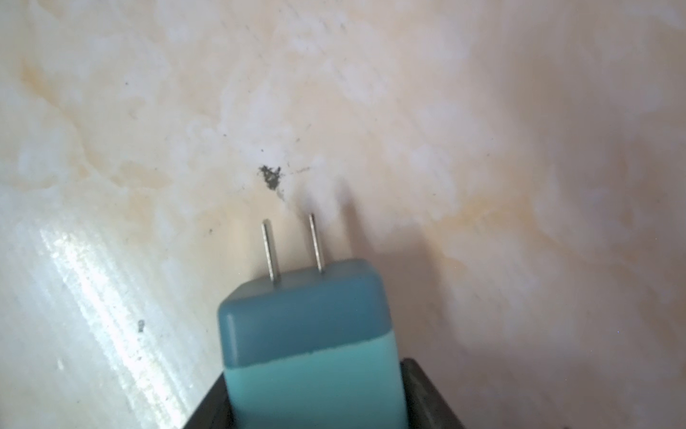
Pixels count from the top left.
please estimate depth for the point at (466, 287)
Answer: Approx. 10.4 centimeters.
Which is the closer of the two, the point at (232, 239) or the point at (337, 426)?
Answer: The point at (337, 426).
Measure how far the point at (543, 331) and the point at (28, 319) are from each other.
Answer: Approx. 16.1 centimeters.
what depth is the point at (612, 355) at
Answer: Approx. 10.6 centimeters.
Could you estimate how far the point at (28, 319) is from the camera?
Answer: Approx. 9.8 centimeters.
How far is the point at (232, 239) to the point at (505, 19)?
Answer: Approx. 11.1 centimeters.
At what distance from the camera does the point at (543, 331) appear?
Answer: Approx. 10.5 centimeters.
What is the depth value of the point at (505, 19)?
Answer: Approx. 10.6 centimeters.
